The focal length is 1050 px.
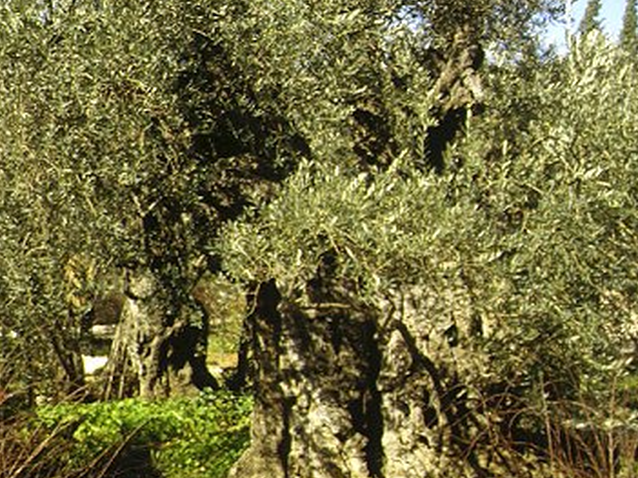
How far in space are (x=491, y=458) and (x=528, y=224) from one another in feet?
9.58

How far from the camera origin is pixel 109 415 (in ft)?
40.3

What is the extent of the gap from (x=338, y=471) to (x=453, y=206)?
3.32m

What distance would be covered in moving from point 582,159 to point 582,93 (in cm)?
64

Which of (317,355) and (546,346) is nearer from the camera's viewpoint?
(546,346)

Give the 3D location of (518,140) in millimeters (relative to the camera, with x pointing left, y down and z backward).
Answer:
(-1837, -904, -9689)

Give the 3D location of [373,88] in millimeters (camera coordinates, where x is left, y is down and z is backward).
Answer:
(-535, -1480, -10267)

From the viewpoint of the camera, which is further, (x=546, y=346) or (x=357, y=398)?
(x=357, y=398)

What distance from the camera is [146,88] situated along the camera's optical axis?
871 cm

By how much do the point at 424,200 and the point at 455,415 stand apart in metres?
3.06

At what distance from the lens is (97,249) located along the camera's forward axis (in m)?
9.24

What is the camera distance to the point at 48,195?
29.6 feet

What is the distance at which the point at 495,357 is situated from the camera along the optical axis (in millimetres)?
9181

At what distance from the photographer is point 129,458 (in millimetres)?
10613

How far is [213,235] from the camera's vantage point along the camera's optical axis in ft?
32.4

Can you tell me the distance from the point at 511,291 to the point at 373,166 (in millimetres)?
1915

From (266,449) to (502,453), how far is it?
7.51ft

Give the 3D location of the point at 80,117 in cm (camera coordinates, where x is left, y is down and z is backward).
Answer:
(201, -103, -874)

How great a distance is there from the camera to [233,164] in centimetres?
998

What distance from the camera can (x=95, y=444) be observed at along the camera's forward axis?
11.1m
